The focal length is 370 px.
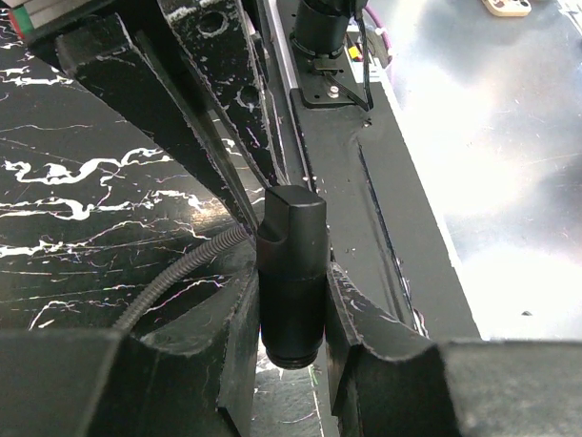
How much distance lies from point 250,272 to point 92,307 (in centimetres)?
22.6

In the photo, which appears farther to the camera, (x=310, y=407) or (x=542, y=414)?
(x=310, y=407)

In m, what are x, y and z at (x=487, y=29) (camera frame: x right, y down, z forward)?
(0.298, -0.287, 0.558)

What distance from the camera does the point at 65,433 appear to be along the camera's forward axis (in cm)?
2.9

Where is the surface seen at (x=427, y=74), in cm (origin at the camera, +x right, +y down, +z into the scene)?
(18.1, -19.0, 49.0)

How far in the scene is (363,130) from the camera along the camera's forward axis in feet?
1.393

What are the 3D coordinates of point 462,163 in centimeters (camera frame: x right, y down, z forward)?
(20.0, -6.4, 42.9)

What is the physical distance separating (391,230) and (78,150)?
31.7 cm

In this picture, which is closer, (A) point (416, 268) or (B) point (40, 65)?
(A) point (416, 268)

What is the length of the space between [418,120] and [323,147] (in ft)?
0.438

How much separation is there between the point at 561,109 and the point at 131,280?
57.6 cm

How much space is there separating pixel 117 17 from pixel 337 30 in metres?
0.376

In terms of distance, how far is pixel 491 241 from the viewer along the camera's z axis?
38.6cm

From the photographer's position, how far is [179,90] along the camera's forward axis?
0.439 feet

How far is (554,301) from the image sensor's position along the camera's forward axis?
36.5 cm

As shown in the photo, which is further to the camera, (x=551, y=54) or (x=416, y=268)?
(x=551, y=54)

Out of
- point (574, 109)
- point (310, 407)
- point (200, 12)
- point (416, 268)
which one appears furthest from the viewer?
point (574, 109)

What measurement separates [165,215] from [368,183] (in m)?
0.206

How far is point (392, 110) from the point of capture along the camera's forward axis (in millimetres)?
448

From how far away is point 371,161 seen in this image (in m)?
0.406

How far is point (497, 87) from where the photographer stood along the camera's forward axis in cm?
50.1

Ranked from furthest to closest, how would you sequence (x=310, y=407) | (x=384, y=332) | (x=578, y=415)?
(x=310, y=407) > (x=384, y=332) > (x=578, y=415)

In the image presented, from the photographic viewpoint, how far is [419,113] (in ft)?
1.493
